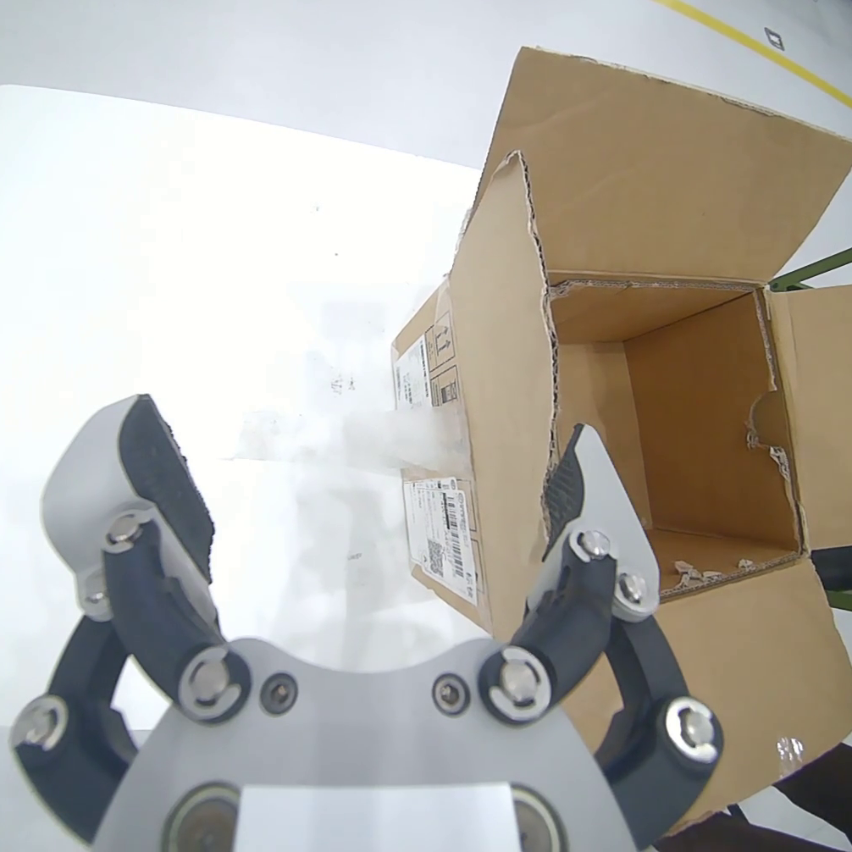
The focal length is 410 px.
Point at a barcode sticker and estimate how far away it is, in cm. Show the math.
Pixel: (439, 530)
Opposite edges: (433, 480), (445, 586)
Apparent size = sqrt((445 - 433)^2 + (586 - 480)^2) = 107 px
True size: about 7.6 cm
Depth = focal length * true size / apparent size = 410 * 7.6 / 107 = 29.1 cm
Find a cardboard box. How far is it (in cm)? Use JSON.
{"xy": [639, 210], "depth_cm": 25.9}
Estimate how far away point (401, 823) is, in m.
0.046
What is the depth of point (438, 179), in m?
0.461
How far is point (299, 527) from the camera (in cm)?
37.7
